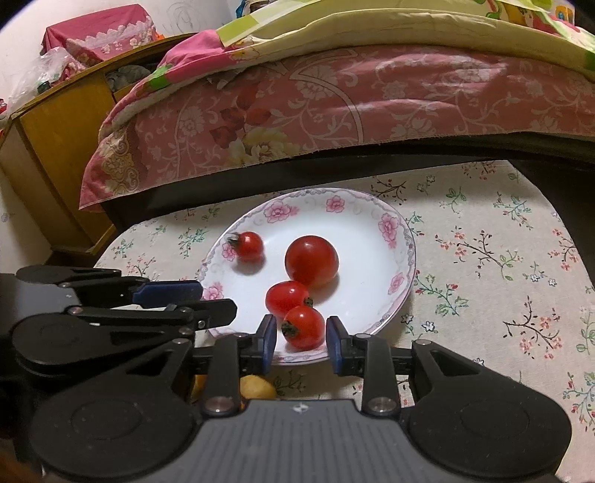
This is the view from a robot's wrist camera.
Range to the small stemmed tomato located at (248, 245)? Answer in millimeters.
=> 251 mm
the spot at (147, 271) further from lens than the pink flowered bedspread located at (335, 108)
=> Yes
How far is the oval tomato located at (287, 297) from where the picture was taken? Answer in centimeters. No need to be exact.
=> 20 cm
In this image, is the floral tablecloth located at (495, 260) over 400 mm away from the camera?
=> No
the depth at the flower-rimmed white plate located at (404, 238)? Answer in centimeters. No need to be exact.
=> 21 cm
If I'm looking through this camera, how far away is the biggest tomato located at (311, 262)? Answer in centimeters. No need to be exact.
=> 21 cm
